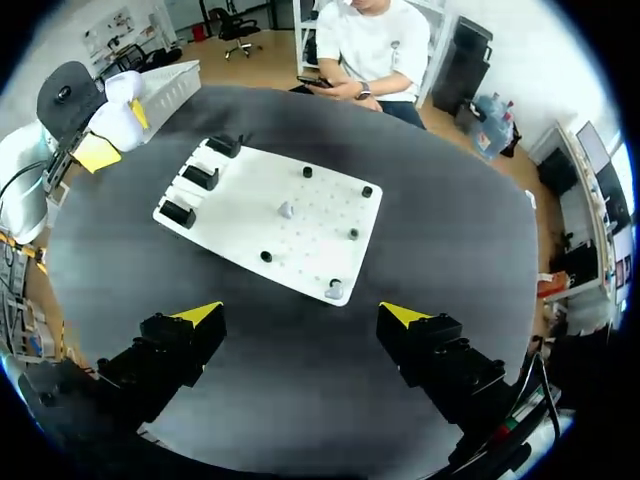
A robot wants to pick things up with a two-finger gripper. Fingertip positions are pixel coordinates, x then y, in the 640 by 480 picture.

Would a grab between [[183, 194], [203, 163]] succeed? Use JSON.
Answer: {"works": true}

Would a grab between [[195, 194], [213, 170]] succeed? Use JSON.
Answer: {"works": true}

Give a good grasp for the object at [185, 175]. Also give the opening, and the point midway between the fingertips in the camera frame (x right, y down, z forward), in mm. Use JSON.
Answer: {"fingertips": [[196, 194], [212, 170]], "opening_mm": 42, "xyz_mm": [-144, -71, 264]}

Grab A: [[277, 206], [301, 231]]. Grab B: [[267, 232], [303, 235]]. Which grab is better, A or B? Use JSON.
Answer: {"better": "A", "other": "slips"}

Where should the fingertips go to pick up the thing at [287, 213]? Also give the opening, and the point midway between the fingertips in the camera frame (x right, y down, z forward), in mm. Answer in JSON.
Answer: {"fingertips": [[271, 222], [302, 214]], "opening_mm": 36, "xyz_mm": [-24, -17, 242]}

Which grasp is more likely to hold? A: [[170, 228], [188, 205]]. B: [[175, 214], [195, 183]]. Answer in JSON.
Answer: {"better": "A", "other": "finger_hits_object"}

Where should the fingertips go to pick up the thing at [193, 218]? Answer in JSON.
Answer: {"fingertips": [[175, 232], [190, 204]]}

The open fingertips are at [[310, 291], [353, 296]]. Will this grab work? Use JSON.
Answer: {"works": true}

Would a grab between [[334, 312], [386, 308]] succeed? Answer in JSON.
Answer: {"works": false, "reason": "slips"}

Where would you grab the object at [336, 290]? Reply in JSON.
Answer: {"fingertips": [[321, 281], [343, 307]]}

